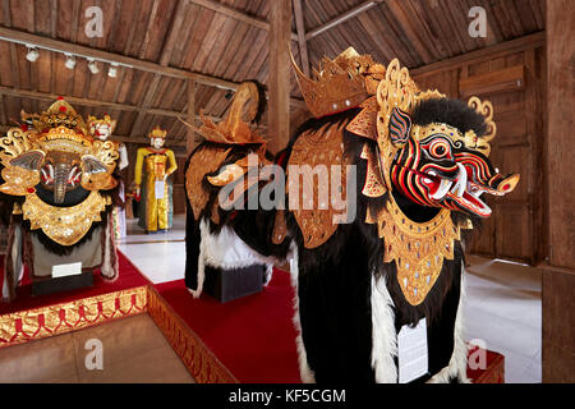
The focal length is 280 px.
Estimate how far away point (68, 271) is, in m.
2.37
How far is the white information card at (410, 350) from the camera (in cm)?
109.3
